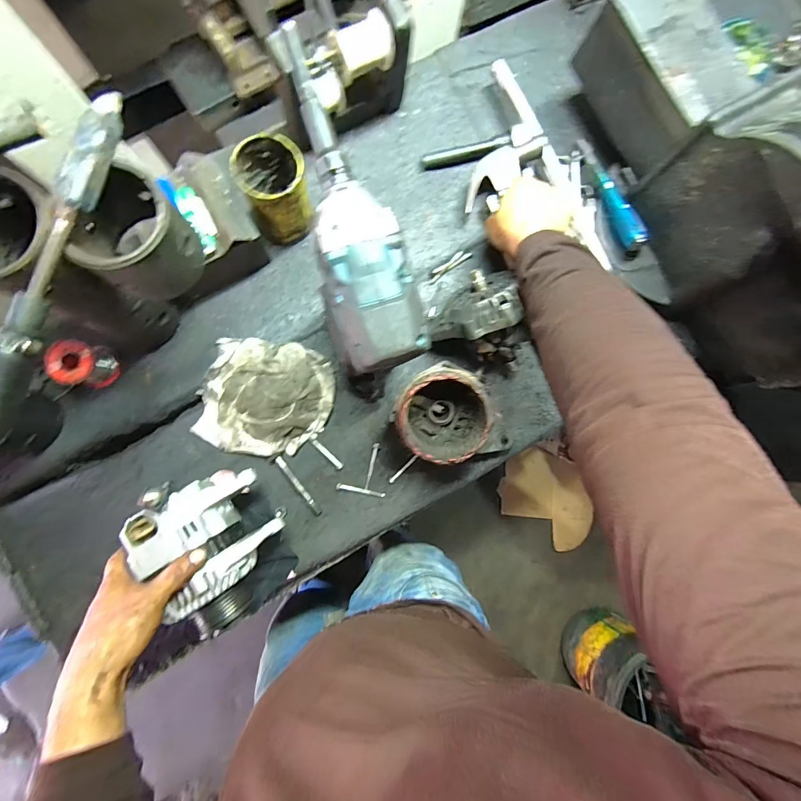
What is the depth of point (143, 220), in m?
0.30
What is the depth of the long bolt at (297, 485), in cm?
53.5
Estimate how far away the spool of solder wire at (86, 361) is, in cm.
49.2
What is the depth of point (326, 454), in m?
0.54
